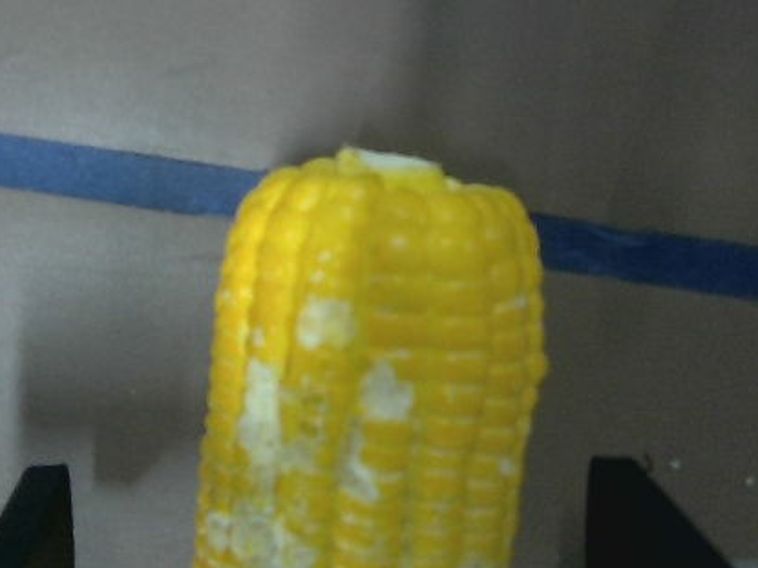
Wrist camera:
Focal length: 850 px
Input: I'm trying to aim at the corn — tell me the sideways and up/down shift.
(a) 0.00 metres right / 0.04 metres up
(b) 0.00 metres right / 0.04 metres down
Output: (a) 0.00 metres right / 0.04 metres up
